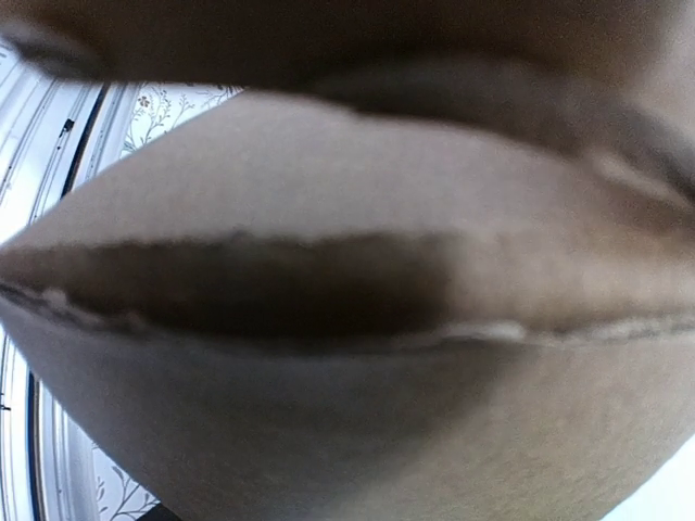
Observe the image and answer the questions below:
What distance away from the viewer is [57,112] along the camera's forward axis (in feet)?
0.74

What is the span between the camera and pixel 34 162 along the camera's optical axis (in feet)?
0.65

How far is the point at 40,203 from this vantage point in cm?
19.8

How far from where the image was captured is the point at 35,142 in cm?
20.3

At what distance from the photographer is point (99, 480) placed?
0.536ft

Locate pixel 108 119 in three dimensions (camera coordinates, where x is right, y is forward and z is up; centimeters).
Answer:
(-22.0, 27.3, 12.7)

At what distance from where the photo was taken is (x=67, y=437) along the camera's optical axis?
16.0 cm

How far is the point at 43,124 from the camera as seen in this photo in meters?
0.21

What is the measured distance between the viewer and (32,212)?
190 millimetres

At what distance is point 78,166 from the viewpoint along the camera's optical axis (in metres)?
0.23

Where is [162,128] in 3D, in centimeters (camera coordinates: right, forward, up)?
(-19.1, 33.0, 13.3)
